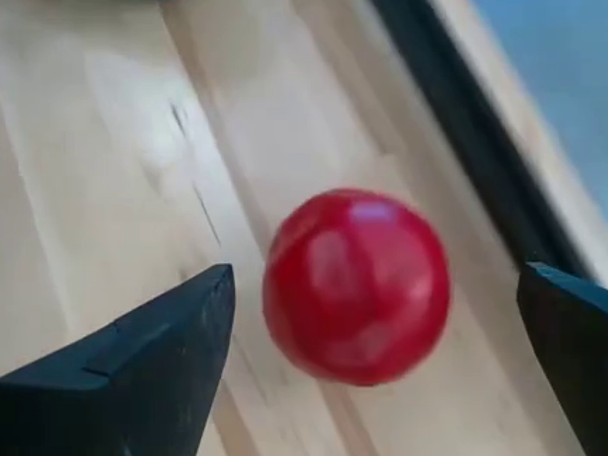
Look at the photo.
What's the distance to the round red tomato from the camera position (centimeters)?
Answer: 12.5
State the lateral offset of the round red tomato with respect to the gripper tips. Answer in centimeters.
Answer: left: 0.7
